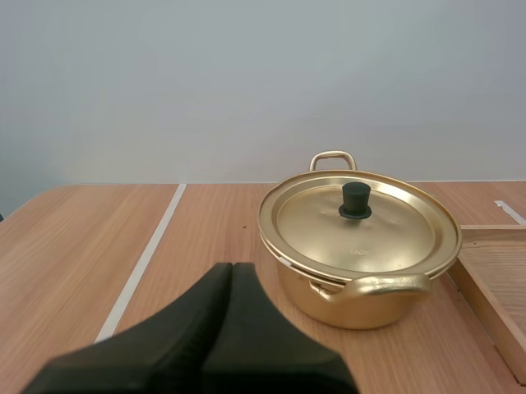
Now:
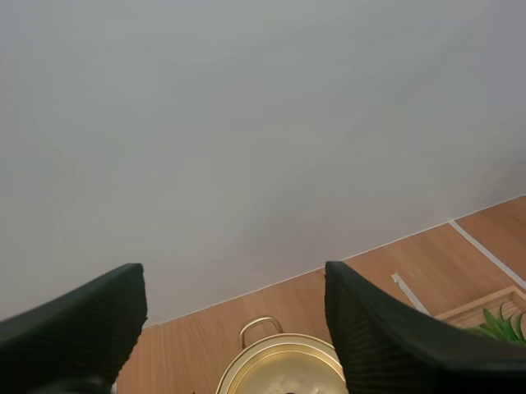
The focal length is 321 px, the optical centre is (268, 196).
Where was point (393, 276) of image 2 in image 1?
[496, 201]
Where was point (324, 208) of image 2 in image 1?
[430, 85]
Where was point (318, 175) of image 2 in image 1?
[434, 29]
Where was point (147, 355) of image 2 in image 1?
[210, 196]
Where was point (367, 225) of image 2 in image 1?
[475, 136]
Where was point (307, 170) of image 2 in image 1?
[425, 17]
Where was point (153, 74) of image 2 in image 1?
out of view
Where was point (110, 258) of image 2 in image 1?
[214, 64]
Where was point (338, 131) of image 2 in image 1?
out of view
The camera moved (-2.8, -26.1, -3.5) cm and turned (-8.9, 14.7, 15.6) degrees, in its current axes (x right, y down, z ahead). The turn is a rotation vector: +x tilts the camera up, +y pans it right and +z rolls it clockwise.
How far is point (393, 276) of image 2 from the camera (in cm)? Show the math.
Match in image 1: (496, 201)
Lens distortion: small
Without the rotation = (496, 201) rotated by (8.9, -14.7, -15.6) degrees = (381, 109)
Disparity in y = 109 - 276 = -167 px
Pixels from centre = 109 - 196 = -87 px
Depth = (focal length × move down - pixels from centre × move ahead) / disparity = (321 × (-26.1) - (-87) × (-3.5)) / (-167) = (-8378.1 - 304.5) / (-167) = -8682.6 / (-167) = 52.0 cm
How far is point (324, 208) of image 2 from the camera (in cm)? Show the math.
Match in image 1: (430, 85)
Lens distortion: small
Without the rotation = (430, 85) rotated by (8.9, -14.7, -15.6) degrees = (305, 8)
Disparity in y = 8 - 208 = -200 px
Pixels from centre = 8 - 196 = -188 px
Depth = (focal length × move down - pixels from centre × move ahead) / disparity = (321 × (-26.1) - (-188) × (-3.5)) / (-200) = (-8378.1 - 658) / (-200) = -9036.1 / (-200) = 45.2 cm
